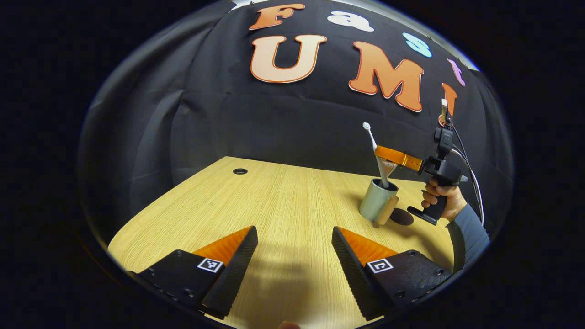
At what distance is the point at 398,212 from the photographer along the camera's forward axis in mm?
368

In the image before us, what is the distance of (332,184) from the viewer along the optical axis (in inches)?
21.92

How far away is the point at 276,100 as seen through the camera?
563 millimetres

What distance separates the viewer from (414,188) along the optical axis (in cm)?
56.4

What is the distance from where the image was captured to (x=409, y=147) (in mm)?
553

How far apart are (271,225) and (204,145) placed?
52.9 cm

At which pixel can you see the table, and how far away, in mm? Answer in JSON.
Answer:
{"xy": [283, 201], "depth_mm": 404}

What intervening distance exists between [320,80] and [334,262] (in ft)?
2.202

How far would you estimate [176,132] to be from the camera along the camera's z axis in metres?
0.471

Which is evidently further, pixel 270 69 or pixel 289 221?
pixel 270 69

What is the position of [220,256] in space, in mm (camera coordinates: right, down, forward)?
(-56, 77, 83)

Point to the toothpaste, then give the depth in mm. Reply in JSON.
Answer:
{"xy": [389, 167], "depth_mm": 299}

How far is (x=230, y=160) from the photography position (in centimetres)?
67.2

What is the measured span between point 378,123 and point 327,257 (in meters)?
0.602

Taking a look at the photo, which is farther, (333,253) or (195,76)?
(195,76)

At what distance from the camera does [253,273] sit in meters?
0.172

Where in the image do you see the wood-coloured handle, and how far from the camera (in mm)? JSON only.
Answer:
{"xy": [386, 211], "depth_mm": 280}

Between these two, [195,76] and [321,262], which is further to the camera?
[195,76]

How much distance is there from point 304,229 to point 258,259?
131mm

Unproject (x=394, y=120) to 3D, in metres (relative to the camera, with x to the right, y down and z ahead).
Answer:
(0.454, -0.241, 0.513)
